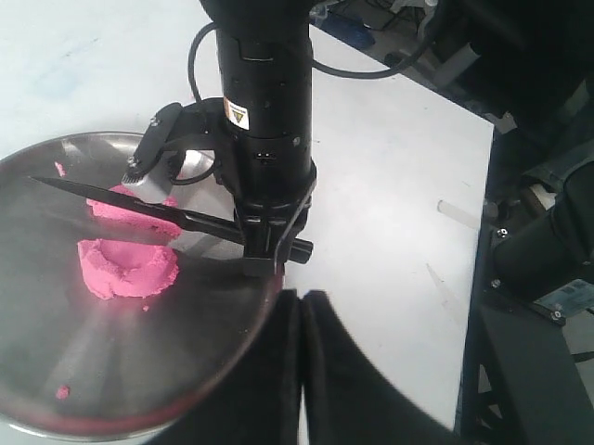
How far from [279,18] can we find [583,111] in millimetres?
1407

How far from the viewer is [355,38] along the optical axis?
69.69 inches

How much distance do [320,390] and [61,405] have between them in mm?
296

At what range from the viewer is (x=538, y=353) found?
1.467 feet

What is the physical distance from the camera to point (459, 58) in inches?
51.32

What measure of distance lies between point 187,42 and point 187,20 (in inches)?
1.74

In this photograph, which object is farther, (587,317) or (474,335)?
(587,317)

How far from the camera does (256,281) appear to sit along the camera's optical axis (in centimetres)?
40.0

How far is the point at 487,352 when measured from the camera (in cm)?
43.8

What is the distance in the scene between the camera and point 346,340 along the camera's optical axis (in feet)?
0.295

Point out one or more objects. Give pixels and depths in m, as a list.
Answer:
- slim black knife (159, 211): 0.362 m
- bright pink dough (128, 269): 0.343 m

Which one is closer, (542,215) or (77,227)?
(77,227)

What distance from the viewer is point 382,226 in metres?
0.493

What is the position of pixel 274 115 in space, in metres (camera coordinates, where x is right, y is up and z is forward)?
(-0.012, 0.049, 0.262)

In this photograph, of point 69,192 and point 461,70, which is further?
point 461,70

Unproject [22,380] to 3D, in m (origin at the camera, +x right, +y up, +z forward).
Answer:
(-0.180, -0.118, 0.304)

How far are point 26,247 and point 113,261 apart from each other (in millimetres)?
76

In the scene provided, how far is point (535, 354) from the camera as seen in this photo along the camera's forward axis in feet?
1.462
